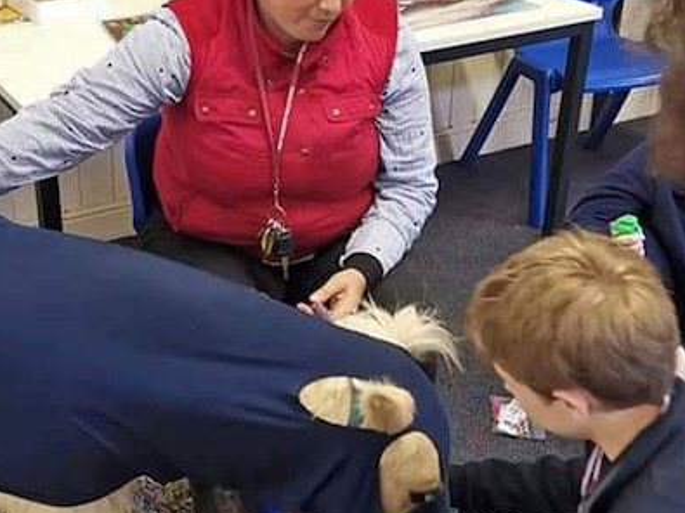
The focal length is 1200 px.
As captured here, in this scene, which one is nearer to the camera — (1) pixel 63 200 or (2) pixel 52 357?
(2) pixel 52 357

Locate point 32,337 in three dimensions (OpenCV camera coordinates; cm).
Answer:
(-35, 9, 134)

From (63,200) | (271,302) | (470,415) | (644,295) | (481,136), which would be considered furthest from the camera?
(481,136)

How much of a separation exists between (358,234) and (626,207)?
51cm

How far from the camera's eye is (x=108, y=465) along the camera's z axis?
4.56ft

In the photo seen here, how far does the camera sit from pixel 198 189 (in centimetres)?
203

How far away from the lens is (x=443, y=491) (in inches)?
53.1

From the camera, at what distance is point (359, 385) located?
1.28 m

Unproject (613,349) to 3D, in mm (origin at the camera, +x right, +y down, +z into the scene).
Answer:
(258, 90, 1172)

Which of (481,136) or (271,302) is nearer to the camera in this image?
(271,302)

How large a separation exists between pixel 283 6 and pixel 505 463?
78cm

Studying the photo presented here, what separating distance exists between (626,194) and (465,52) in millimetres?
665

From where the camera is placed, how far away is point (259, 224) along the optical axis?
2.05m

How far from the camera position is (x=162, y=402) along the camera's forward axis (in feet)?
4.36

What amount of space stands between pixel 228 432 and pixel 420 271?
181 cm

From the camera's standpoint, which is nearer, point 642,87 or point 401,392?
point 401,392

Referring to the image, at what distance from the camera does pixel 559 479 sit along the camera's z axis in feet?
4.89

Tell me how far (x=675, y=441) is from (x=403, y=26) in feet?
3.76

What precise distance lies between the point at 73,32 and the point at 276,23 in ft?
2.88

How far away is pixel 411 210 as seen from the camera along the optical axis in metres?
2.11

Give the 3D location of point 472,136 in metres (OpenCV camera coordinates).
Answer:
(0.40, -0.37, 3.76)

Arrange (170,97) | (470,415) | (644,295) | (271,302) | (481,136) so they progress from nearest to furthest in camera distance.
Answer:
(644,295) → (271,302) → (170,97) → (470,415) → (481,136)

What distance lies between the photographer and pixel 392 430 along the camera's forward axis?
1284 mm
